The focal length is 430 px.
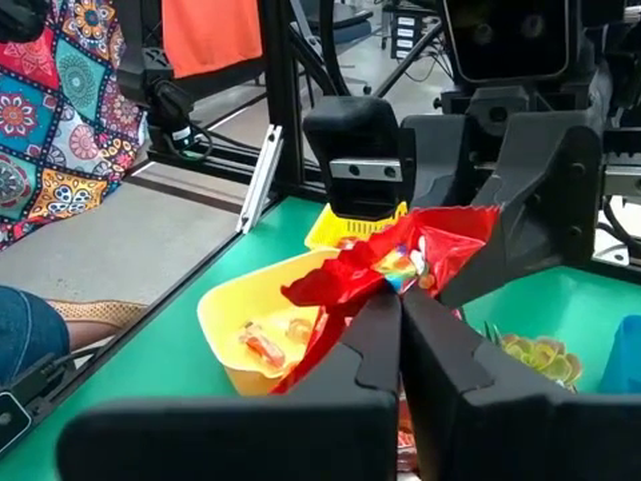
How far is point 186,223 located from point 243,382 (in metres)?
1.818

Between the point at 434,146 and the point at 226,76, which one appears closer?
the point at 434,146

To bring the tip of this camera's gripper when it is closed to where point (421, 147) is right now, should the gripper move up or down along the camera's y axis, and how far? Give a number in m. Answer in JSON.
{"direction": "up", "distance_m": 0.054}

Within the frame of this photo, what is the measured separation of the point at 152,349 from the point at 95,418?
1.404ft

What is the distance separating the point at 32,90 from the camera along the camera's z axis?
79.46 inches

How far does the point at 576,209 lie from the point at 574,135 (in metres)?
0.027

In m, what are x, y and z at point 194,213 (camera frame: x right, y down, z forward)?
(-0.606, -0.133, 2.142)

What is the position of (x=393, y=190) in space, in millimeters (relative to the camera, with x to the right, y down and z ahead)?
(37, -25, 219)

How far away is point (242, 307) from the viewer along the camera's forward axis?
42.4cm

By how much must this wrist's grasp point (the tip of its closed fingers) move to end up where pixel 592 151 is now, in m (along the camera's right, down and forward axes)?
(0.071, -0.047, 0.027)

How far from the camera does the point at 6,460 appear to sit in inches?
13.74

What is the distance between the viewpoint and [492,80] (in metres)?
0.176

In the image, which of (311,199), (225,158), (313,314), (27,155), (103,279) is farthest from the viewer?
(27,155)

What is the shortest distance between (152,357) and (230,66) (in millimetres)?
3099

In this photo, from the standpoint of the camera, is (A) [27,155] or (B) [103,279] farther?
(A) [27,155]

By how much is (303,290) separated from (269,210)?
1.661 ft

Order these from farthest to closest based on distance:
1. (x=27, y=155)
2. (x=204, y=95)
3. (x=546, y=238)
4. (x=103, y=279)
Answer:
(x=204, y=95) > (x=27, y=155) > (x=103, y=279) > (x=546, y=238)

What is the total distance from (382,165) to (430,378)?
0.142 m

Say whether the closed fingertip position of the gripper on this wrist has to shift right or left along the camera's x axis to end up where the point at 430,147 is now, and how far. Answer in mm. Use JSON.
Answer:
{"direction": "right", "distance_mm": 25}

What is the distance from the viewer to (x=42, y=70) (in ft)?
6.692

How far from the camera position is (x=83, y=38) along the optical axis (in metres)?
2.201

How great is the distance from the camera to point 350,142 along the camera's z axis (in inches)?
8.37

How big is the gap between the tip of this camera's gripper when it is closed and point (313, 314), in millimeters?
338

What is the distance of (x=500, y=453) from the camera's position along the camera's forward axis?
0.047m

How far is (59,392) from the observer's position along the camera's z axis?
0.394 meters

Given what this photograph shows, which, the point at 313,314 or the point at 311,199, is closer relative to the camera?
the point at 313,314

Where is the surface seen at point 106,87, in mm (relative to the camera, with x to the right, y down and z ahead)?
(-1129, -809, 2355)
